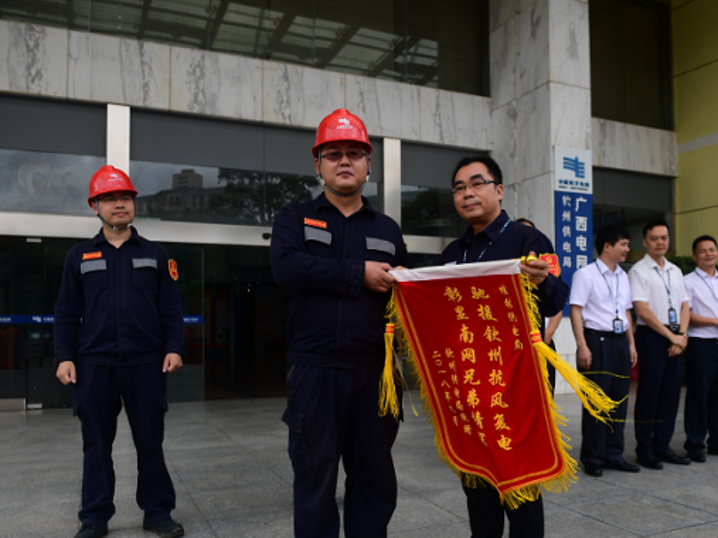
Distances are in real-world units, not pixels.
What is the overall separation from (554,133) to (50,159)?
6924 mm

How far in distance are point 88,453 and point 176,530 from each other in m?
0.59

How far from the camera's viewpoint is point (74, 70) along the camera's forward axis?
8.20 meters

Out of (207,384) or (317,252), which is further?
(207,384)

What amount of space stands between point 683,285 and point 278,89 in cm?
638

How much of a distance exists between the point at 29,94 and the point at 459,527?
24.8 ft

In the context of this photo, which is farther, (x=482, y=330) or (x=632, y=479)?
(x=632, y=479)

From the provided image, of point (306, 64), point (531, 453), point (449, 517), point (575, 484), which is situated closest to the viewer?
point (531, 453)

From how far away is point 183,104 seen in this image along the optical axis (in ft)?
28.4

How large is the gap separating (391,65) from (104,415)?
26.7 ft

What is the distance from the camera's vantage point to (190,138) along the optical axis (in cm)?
880

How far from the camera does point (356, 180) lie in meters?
2.41

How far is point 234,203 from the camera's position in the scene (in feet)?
29.5

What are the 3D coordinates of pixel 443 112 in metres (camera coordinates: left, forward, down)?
(-1.40, 10.12, -2.57)

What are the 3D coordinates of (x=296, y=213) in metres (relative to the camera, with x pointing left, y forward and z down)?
(0.24, 2.40, -0.21)

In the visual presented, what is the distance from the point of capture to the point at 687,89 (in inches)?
470

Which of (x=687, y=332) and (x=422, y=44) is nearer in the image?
(x=687, y=332)

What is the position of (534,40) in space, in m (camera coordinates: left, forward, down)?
(-2.71, 9.41, -3.53)

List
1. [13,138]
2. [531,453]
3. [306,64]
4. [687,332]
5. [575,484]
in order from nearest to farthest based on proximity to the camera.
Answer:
[531,453] < [575,484] < [687,332] < [13,138] < [306,64]

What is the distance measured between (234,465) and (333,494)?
9.11 ft

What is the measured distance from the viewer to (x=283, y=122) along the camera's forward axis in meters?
9.15

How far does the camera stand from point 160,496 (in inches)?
128

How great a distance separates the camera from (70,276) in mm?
3415
